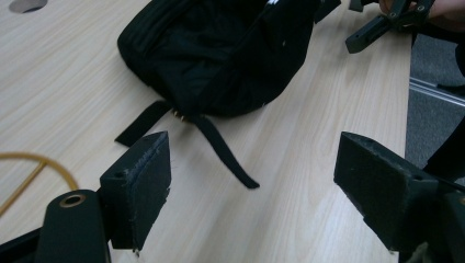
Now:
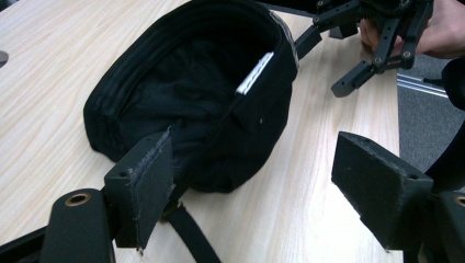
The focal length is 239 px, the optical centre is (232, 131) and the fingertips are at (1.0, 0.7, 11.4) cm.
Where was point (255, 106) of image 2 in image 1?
[280, 21]
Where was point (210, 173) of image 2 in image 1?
[234, 85]
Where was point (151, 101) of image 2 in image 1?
[178, 45]
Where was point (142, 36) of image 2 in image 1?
out of view
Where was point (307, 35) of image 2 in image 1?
out of view
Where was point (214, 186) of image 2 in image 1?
[235, 106]
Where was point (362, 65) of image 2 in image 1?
[377, 19]
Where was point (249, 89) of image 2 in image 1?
[278, 1]
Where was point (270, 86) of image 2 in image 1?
[295, 6]
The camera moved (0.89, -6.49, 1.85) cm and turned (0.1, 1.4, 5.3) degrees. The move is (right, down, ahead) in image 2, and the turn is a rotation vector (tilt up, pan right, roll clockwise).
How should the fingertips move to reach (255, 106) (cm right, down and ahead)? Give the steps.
Match in image 1: (280, 21)
Lens distortion: small
Corrected for the turn = (280, 21) rotated by (-0.1, -1.4, -5.3) degrees = (264, 18)
Shift in y = 18 - 106 = -88 px
Pixels from centre = 18 - 131 = -113 px
Depth = (focal length · move down - pixels from centre · move ahead) / shift = (239 · (-6.49) - (-113) · 1.85) / (-88) = (-1551.11 - (-209.05)) / (-88) = -1342.06 / (-88) = 15.3 cm
Right of the camera = (x - centre x) · depth / focal length = (255 - 232) · 15.3 / 239 = 1.5 cm
Down from the camera = (y - centre y) · depth / focal length = (106 - 131) · 15.3 / 239 = -1.6 cm
Offset = (right, down, depth) - fingertips = (1.5, -1.6, 15.3) - (1.0, 0.7, 11.4) = (0.5, -2.3, 3.9) cm
If I closed now, would that point be between the fingertips? no
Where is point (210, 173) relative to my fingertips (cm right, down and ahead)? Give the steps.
Match in image 1: (234, 85)
Lens distortion: small
Corrected for the turn = (234, 85) rotated by (-0.1, -1.4, -5.3) degrees = (224, 86)
Shift in y = 86 - 173 = -87 px
Pixels from centre = 86 - 131 = -45 px
Depth = (focal length · move down - pixels from centre · move ahead) / shift = (239 · (-6.49) - (-45) · 1.85) / (-87) = (-1551.11 - (-83.25)) / (-87) = -1467.86 / (-87) = 16.9 cm
Right of the camera = (x - centre x) · depth / focal length = (210 - 232) · 16.9 / 239 = -1.6 cm
Down from the camera = (y - centre y) · depth / focal length = (173 - 131) · 16.9 / 239 = 3.0 cm
Offset = (right, down, depth) - fingertips = (-1.6, 3.0, 16.9) - (1.0, 0.7, 11.4) = (-2.6, 2.3, 5.5) cm
If I closed now, would that point be between the fingertips? no
